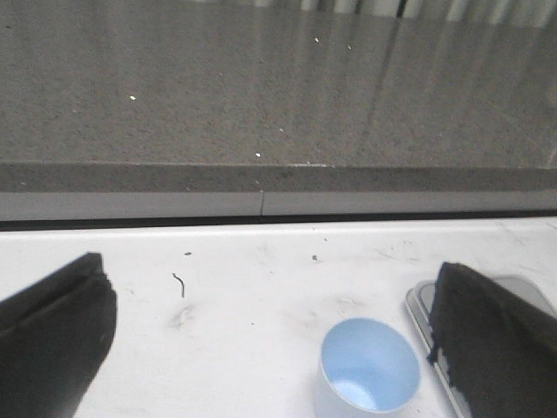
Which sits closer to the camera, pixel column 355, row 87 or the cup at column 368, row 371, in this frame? The cup at column 368, row 371.
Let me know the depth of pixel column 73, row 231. Approximately 50.5 centimeters.
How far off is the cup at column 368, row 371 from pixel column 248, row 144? Approximately 27.7 centimeters.
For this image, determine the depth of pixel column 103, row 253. Approximately 48.4 centimeters.
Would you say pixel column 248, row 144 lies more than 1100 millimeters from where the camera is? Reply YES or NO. NO.
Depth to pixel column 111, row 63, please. Approximately 64.3 centimeters.
